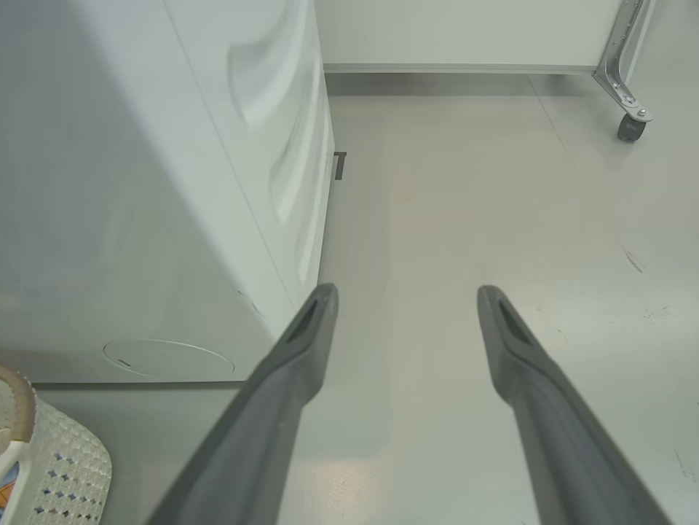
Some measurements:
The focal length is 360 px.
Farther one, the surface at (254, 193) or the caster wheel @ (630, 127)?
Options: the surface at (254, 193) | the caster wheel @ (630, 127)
the caster wheel @ (630, 127)
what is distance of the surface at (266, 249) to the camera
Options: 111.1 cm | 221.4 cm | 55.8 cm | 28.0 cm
28.0 cm
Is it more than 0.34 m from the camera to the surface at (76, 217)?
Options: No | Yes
No
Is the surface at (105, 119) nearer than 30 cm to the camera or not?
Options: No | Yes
Yes
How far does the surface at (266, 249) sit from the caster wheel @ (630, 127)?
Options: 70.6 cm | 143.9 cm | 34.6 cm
70.6 cm
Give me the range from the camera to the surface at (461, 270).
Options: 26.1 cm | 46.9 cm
46.9 cm
